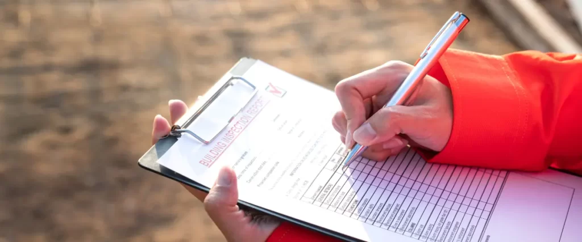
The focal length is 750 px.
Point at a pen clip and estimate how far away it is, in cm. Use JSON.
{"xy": [440, 32], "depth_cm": 54.5}
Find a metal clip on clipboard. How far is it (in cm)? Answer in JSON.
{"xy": [205, 105], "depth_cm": 60.3}
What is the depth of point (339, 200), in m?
0.54
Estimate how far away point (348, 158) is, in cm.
57.4
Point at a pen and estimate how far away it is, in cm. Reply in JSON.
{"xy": [419, 71], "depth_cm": 54.6}
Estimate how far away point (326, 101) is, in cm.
63.6
